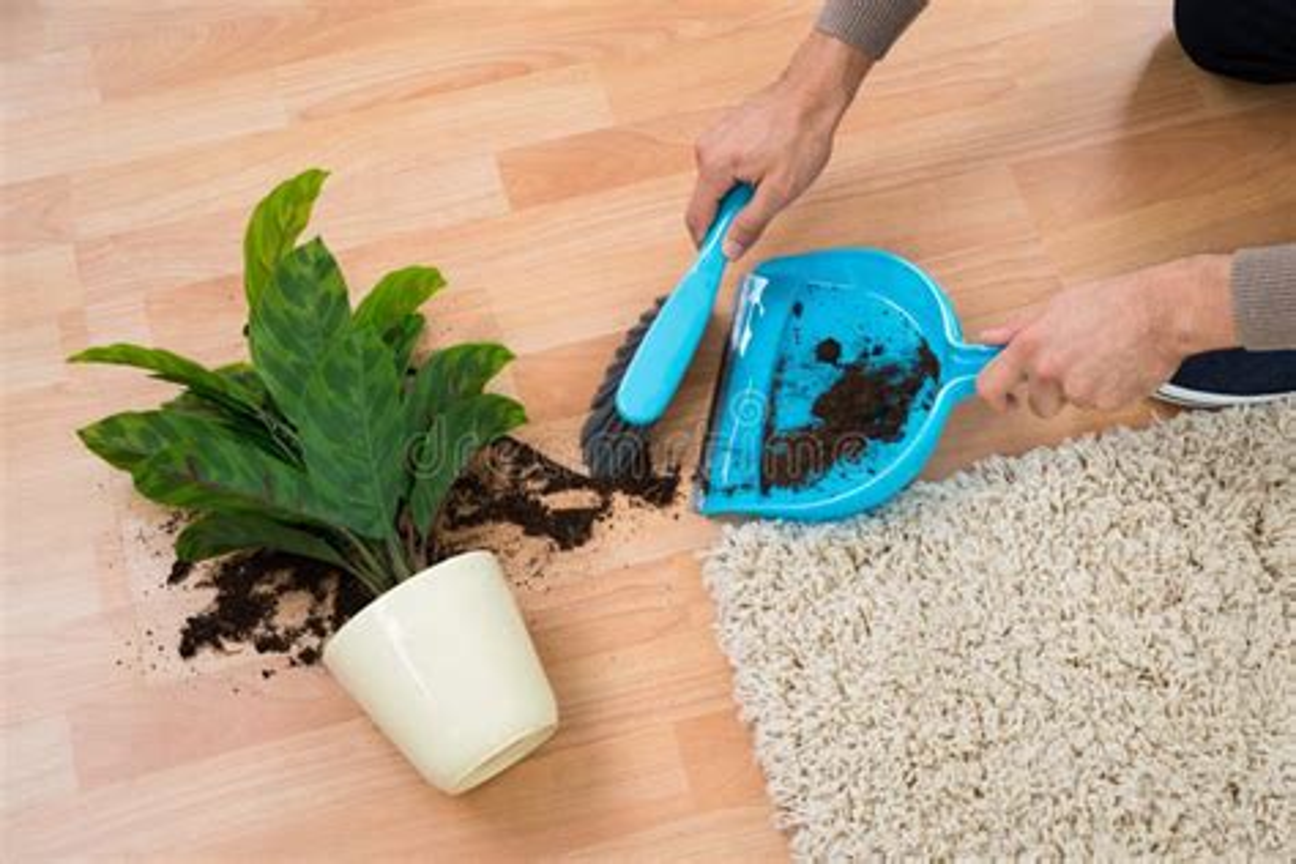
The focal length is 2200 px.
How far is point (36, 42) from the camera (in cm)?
205.2
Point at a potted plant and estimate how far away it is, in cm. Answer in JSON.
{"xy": [351, 488], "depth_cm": 167.2}
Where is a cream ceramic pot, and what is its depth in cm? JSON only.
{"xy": [449, 673], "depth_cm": 164.6}
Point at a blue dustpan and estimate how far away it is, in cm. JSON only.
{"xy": [799, 375], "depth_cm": 182.1}
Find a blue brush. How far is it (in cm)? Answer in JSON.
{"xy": [657, 359], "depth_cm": 175.4}
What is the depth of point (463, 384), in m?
1.758
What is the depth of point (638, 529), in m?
1.805
